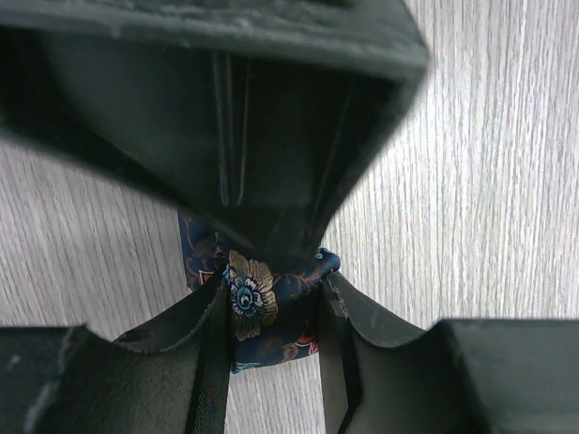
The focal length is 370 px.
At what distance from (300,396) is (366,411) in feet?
0.40

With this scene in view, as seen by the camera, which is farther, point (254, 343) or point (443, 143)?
point (443, 143)

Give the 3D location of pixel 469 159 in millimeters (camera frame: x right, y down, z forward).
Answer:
(76, -24, 156)

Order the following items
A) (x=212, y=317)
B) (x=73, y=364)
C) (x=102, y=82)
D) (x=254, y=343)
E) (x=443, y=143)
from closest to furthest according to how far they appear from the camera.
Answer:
(x=73, y=364), (x=102, y=82), (x=212, y=317), (x=254, y=343), (x=443, y=143)

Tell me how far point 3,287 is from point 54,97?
133 mm

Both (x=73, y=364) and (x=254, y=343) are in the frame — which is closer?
(x=73, y=364)

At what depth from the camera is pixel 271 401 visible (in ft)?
0.58

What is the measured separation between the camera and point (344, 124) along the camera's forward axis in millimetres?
63

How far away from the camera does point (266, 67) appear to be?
0.06m

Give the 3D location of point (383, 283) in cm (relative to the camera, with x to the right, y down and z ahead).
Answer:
(4.3, 3.0, 16.7)

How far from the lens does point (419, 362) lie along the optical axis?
0.148 feet

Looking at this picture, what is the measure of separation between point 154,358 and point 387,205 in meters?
0.13

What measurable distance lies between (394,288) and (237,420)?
0.10 meters

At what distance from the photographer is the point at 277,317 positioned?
0.391ft

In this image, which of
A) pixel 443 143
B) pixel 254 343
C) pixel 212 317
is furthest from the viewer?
pixel 443 143

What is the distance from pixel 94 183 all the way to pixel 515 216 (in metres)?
0.18

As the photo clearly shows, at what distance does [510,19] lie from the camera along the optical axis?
142mm

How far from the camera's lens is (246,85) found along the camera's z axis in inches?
2.35

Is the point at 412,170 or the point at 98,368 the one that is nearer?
the point at 98,368

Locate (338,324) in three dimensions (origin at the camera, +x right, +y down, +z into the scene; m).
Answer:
(0.012, 0.026, 0.089)

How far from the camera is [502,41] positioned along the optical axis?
0.14 meters

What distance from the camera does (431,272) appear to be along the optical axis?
167mm

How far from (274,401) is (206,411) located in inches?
4.22
